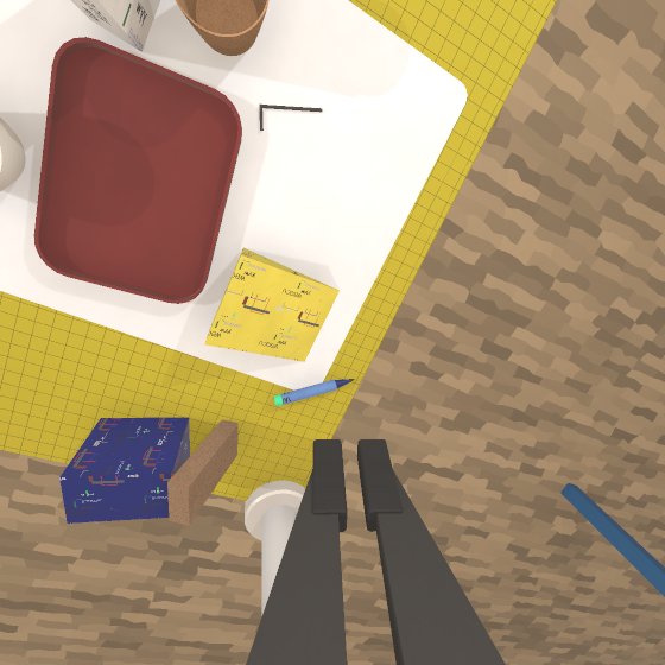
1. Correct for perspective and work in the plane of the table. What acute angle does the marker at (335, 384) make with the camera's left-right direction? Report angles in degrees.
12
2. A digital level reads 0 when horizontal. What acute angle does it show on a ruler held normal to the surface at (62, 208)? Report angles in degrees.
90
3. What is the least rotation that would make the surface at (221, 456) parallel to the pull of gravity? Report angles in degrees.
21
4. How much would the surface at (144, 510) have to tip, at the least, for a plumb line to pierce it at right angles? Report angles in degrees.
0
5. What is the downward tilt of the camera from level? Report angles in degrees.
67
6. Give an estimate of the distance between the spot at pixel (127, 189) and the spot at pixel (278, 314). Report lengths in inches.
7
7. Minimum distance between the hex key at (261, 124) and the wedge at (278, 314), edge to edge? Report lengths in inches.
4
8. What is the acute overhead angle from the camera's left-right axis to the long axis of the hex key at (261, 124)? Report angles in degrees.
2
